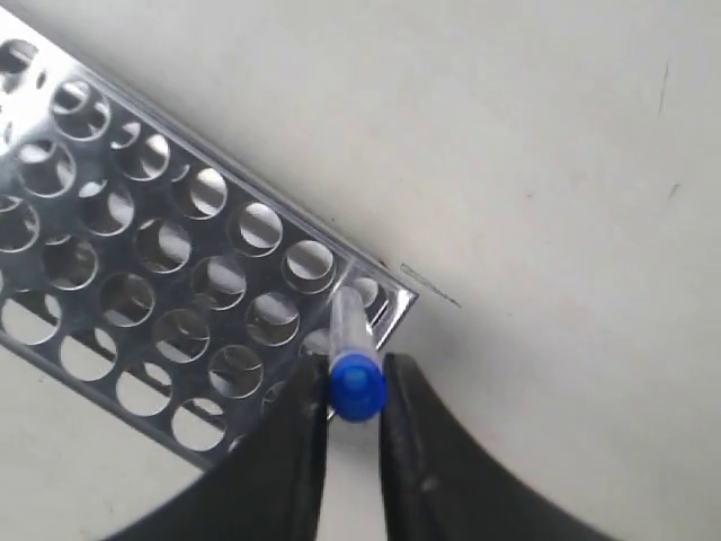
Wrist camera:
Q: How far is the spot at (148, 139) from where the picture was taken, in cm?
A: About 21 cm.
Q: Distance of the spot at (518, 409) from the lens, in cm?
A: Somewhere near 32 cm.
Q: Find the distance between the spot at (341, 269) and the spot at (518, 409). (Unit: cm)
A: Around 16 cm, point to point.
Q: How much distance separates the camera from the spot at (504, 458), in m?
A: The camera is 0.32 m from the spot at (504, 458).
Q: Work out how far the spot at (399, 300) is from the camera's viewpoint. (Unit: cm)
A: 22 cm, roughly.
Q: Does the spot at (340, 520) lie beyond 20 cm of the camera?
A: Yes.
